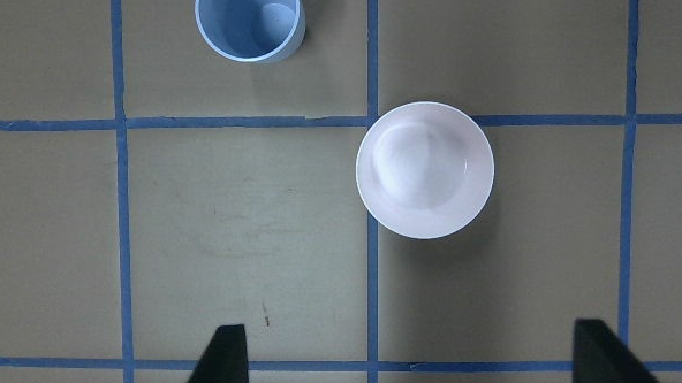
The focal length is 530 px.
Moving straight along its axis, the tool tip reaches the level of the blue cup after 0.351m.
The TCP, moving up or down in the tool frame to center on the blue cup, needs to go 0.135m up.
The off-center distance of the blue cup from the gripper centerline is 0.121m to the left.
